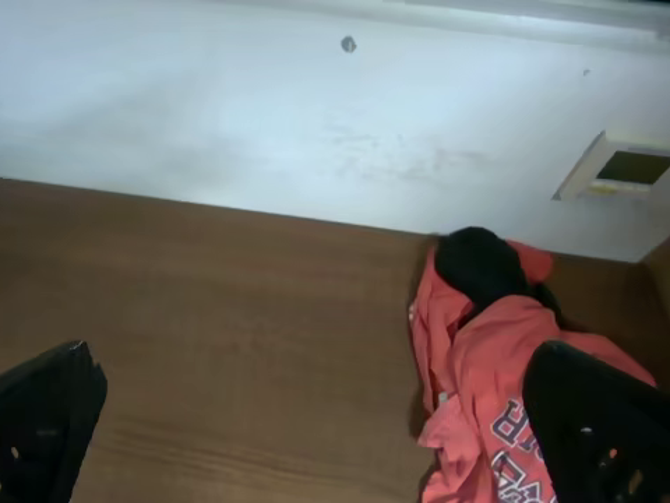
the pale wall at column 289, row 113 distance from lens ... 63.0 centimeters
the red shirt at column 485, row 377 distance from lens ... 59.2 centimeters
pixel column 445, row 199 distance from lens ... 74.0 centimeters
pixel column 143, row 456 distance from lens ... 56.1 centimeters
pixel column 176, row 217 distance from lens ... 78.0 centimeters
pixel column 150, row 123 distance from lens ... 66.1 centimeters
